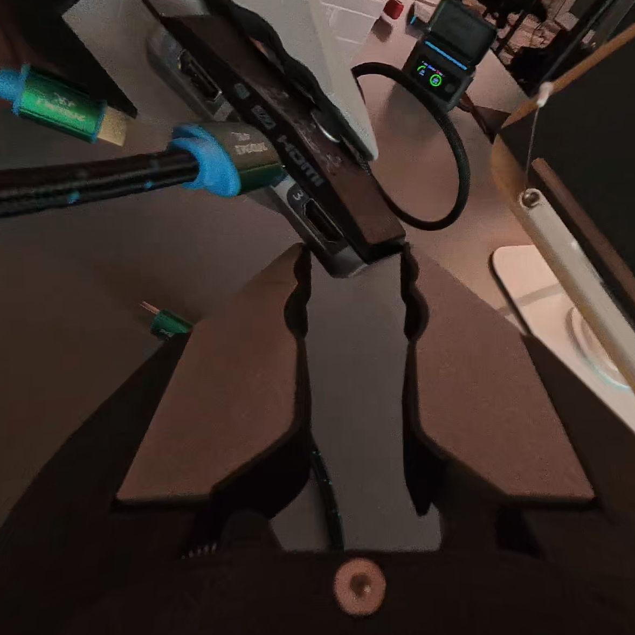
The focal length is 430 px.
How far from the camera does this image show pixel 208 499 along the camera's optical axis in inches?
2.61

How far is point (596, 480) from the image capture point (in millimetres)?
64

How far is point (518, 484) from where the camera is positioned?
0.210 feet

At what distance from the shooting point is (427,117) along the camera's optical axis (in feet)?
1.552

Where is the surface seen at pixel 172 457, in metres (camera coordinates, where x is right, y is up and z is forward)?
(-0.022, -0.022, 0.073)

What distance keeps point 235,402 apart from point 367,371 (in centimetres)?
19.9

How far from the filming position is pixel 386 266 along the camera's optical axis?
0.326 metres

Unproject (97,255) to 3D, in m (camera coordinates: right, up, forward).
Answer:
(-0.118, 0.036, 0.249)

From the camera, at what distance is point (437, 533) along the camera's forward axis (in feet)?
0.779

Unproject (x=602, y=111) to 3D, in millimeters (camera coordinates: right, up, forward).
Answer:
(188, 136, 259)

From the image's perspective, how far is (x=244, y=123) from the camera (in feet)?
0.385

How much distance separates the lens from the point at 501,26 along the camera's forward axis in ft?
7.839

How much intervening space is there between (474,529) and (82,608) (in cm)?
4.9

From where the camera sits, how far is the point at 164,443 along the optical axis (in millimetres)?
74
